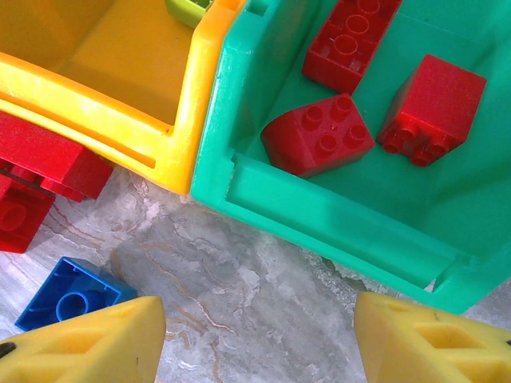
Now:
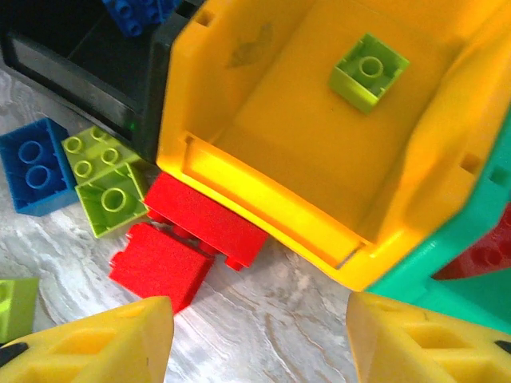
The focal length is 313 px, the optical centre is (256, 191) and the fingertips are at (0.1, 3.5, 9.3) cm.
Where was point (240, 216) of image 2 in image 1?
[47, 129]
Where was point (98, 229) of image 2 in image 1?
out of view
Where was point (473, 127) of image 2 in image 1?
out of view
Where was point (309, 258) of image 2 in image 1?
[128, 165]
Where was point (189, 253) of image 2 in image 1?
out of view
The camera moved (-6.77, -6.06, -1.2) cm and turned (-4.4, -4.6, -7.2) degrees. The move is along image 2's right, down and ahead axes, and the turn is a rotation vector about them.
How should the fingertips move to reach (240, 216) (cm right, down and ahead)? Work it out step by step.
Match in image 1: (47, 129)
Lens distortion: small
Corrected for the turn = (47, 129) rotated by (4.4, 4.6, 7.2) degrees = (88, 84)
Disparity in x = 88 - 240 = -152 px
Pixels from centre = 88 - 256 = -168 px
Depth = (focal length · move right - pixels from centre · move ahead) / disparity = (313 · (-6.77) - (-168) · (-1.2)) / (-152) = (-2119.01 - 201.6) / (-152) = -2320.61 / (-152) = 15.3 cm
Right of the camera = (x - centre x) · depth / focal length = (240 - 256) · 15.3 / 313 = -0.8 cm
Down from the camera = (y - centre y) · depth / focal length = (216 - 191) · 15.3 / 313 = 1.2 cm
From the fingertips = (right, down, depth) - fingertips = (-0.8, 1.2, 15.3) - (0.1, 3.5, 9.3) = (-0.9, -2.3, 6.0) cm
Between the fingers? no
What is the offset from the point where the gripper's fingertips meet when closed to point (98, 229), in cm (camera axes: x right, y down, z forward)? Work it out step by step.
Match in image 1: out of view, so can't triangulate
Depth ≈ 16.5 cm
Right of the camera = (x - centre x) · depth / focal length = (98 - 256) · 16.5 / 313 = -8.3 cm
Down from the camera = (y - centre y) · depth / focal length = (229 - 191) · 16.5 / 313 = 2.0 cm
From the fingertips = (right, down, depth) - fingertips = (-8.3, 2.0, 16.5) - (0.1, 3.5, 9.3) = (-8.4, -1.5, 7.2) cm
Between the fingers? no
